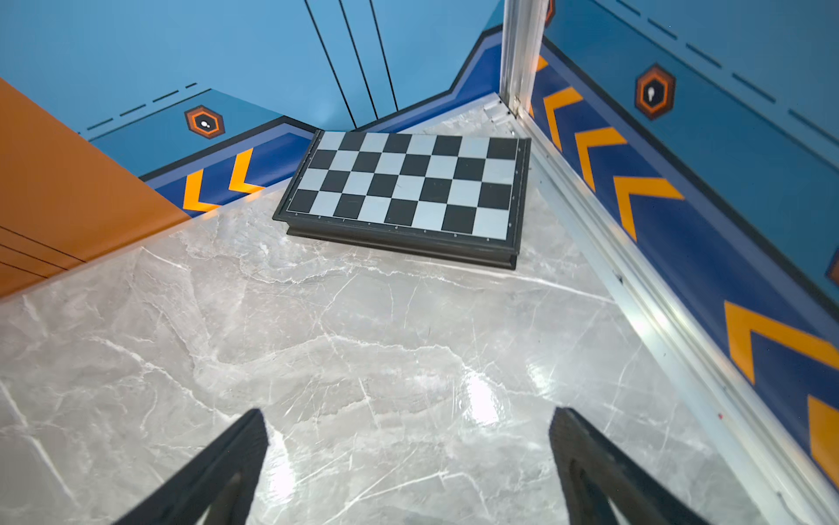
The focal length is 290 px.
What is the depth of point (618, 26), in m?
0.298
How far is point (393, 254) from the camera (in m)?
0.380
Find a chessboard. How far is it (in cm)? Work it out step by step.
Location: (400, 192)
Edges: (393, 250), (411, 134)
Size in the image = √((411 - 393)² + (250 - 134)²) = 117 px
Actual size ≈ 15.8 cm
Depth = focal length × actual size / size in the image = 290 × 15.8 / 117 = 39.2 cm
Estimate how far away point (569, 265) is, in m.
0.330
